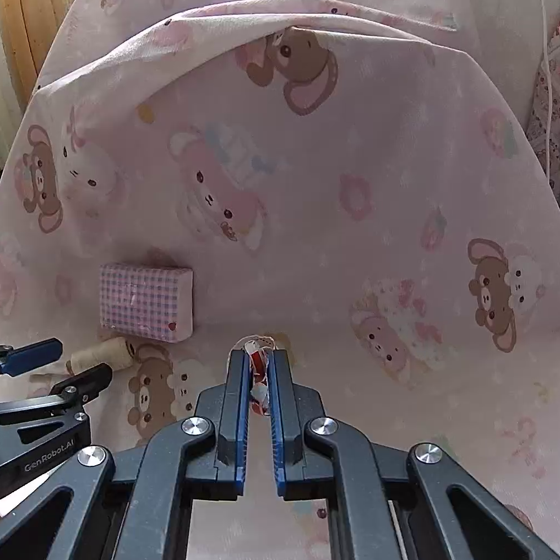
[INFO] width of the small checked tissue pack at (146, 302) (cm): 5.1
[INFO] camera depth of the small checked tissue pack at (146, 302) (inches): 9.2
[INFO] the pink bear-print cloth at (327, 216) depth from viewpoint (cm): 19.5
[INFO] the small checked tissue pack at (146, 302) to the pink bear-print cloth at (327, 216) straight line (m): 0.139
